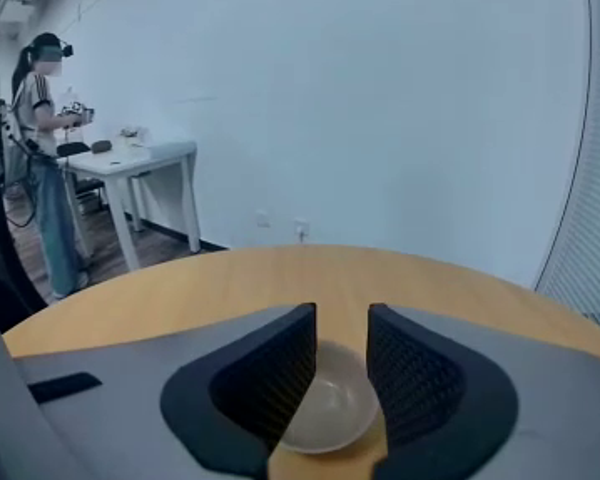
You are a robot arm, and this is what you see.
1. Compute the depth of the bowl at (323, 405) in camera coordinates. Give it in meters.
0.248
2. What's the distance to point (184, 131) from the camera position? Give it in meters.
1.408
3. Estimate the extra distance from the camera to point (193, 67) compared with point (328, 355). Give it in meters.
0.898
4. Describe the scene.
A gripper with two dark, textured fingers is over a round wooden table, with a pale bowl between and beneath the fingertips. In the background on the left, a person wearing head-mounted gear stands beside a white table holding a device. A plain, light wall fills most of the background.
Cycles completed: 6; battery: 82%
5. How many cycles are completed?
6 cycles are completed.
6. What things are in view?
Gripper fingers, bowl, wooden table, white table, person, wall outlets.
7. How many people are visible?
There is one person visible.
